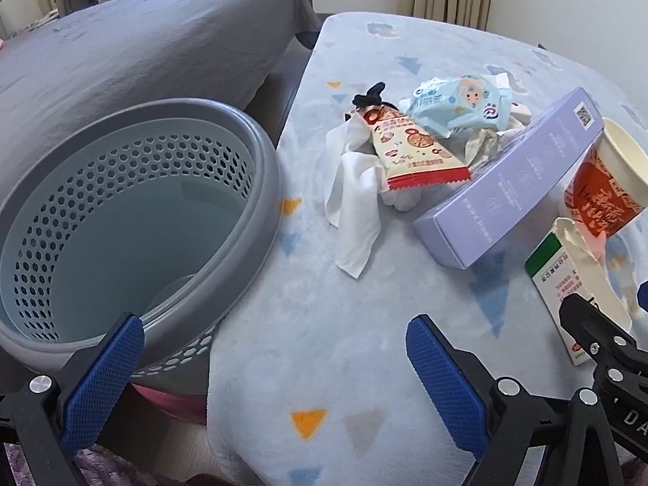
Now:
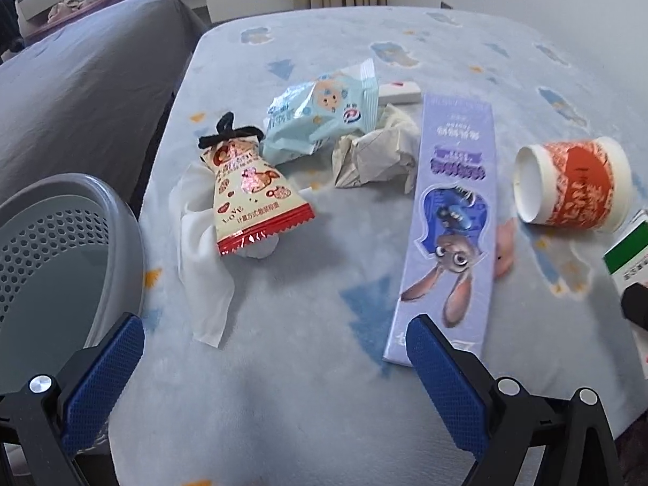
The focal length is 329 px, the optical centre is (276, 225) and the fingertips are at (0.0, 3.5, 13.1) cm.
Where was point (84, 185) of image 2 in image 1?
[220, 111]
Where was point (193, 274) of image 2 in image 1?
[353, 202]
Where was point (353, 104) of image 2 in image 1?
[493, 104]
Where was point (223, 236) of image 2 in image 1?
[394, 174]
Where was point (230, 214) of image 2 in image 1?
[400, 158]
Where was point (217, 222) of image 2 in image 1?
[385, 163]
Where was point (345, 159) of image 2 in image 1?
[480, 149]
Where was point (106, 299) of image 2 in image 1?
[253, 210]
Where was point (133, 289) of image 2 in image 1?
[274, 211]
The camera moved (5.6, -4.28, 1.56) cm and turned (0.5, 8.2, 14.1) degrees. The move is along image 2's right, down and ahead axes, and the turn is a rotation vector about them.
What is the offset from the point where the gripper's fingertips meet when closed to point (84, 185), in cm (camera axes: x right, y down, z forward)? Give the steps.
Same point in image 1: (220, 111)
Lens distortion: too large to triangulate
Estimated depth ≈ 24.2 cm
Right of the camera ≈ -16.2 cm
Down from the camera ≈ -3.3 cm
Offset = (right, down, depth) - fingertips = (-16.2, -3.3, 24.2) - (0.0, 3.5, 13.1) = (-16.2, -6.8, 11.1) cm
Between the fingers? no
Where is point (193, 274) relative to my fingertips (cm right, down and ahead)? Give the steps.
Same point in image 1: (353, 202)
Lens distortion: small
Without the rotation = (353, 202) rotated by (-0.5, -8.2, -14.1) degrees = (298, 193)
Parallax in x = 298 - 193 = 105 px
Pixels from centre = 298 - 276 = 22 px
Depth = (focal length × move right - pixels from centre × move ahead) / parallax = (329 × 5.6 - 22 × 1.56) / 105 = (1842.4 - 34.32) / 105 = 1808.08 / 105 = 17.2 cm
Right of the camera ≈ -4.5 cm
Down from the camera ≈ 2.7 cm
Offset = (right, down, depth) - fingertips = (-4.5, 2.7, 17.2) - (0.0, 3.5, 13.1) = (-4.5, -0.8, 4.1) cm
Between the fingers? no
